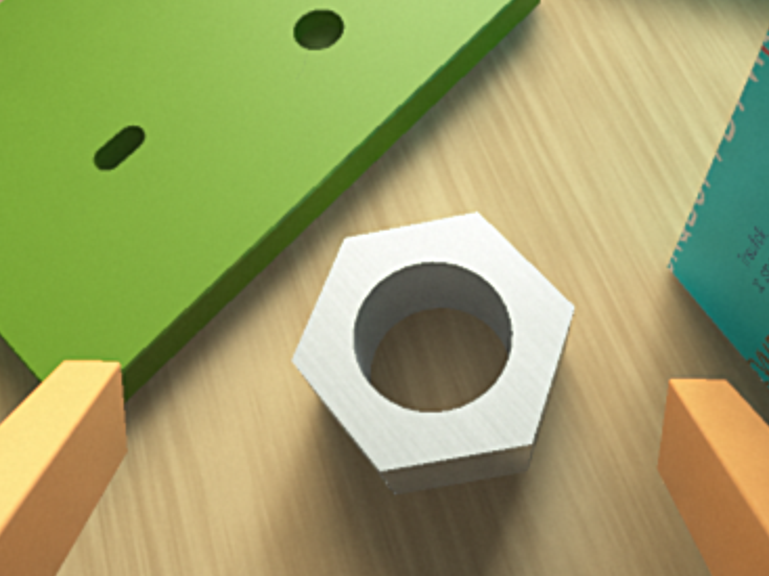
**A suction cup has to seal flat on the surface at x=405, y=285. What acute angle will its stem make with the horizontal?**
roughly 0°

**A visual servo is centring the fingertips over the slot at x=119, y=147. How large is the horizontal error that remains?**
roughly 3.2 inches

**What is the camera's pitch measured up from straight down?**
roughly 24°

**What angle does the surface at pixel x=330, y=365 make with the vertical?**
roughly 90°

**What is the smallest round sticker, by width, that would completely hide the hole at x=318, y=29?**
roughly 0.4 inches

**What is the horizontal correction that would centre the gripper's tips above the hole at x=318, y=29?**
roughly 3.5 inches

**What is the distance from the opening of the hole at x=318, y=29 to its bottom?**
roughly 0.2 inches

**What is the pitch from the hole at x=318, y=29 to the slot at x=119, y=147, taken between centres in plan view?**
roughly 1.8 inches

